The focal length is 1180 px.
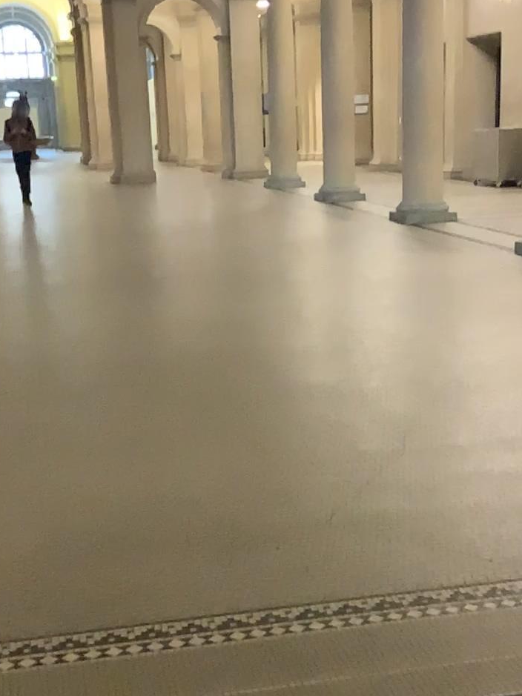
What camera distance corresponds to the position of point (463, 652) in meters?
3.32

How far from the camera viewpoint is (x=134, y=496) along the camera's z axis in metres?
4.71

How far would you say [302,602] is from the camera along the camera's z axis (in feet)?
12.2

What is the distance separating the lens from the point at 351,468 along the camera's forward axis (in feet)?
16.2

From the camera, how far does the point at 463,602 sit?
367cm

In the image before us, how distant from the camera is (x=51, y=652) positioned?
3435 millimetres

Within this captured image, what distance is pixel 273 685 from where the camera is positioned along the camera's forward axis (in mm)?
3177
